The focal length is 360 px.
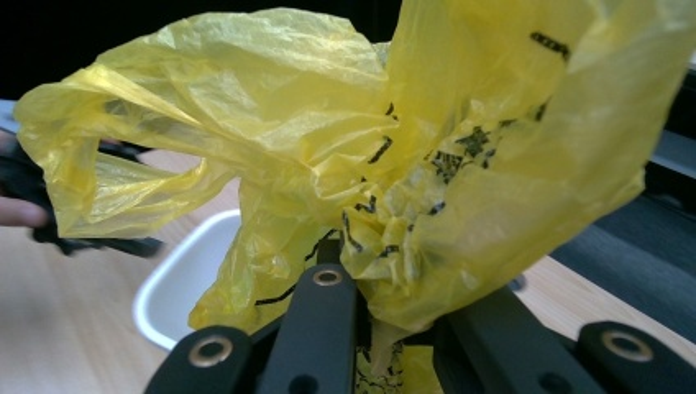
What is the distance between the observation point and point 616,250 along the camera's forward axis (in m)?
1.485

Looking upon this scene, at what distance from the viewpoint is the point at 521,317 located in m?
0.063

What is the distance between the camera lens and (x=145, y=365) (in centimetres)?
34.3

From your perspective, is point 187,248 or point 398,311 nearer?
point 398,311

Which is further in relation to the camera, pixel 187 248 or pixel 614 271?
pixel 614 271

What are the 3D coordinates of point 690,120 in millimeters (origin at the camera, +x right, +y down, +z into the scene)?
(1507, -340, 1554)

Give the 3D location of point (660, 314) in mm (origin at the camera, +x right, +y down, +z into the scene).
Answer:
(1124, 416, 1265)

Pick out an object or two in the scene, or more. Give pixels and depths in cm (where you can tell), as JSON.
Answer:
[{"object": "bin", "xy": [184, 274], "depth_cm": 42.6}, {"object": "bag", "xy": [394, 164]}]

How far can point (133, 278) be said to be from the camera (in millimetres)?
416

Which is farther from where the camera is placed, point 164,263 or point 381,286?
point 164,263

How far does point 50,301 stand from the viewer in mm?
382

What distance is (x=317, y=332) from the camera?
0.060m

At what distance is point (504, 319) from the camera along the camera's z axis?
0.205 ft

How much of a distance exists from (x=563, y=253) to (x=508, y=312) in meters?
1.643

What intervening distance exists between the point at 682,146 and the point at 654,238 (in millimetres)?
423

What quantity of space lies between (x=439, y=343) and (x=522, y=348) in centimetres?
2.0

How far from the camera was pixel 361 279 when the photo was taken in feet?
0.253

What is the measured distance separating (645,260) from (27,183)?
1.922 m
